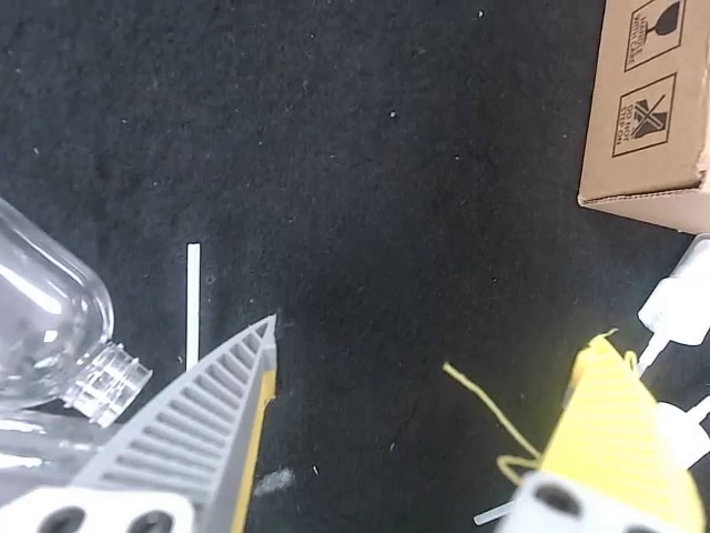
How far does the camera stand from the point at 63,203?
0.167 m

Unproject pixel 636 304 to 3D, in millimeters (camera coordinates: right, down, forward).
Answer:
(121, 19, 209)

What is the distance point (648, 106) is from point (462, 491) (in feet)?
0.510

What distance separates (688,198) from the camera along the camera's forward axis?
0.544 ft

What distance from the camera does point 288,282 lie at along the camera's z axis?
0.593 ft

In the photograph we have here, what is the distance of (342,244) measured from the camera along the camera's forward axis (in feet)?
0.609

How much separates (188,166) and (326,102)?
56 mm

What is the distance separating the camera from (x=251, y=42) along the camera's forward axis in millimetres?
184

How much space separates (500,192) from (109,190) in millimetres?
144

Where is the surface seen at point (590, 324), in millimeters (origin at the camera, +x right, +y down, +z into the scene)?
(100, 26, 204)

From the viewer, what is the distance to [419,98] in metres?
0.196

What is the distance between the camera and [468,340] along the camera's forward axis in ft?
0.635

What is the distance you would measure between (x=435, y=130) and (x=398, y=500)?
139 millimetres

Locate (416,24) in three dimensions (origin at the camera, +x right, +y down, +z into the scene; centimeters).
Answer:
(2.8, -9.2, 19.8)

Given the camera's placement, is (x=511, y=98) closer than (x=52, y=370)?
No

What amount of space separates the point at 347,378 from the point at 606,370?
9.4 centimetres

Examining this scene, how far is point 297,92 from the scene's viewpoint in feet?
0.609

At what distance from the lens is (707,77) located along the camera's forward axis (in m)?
0.158
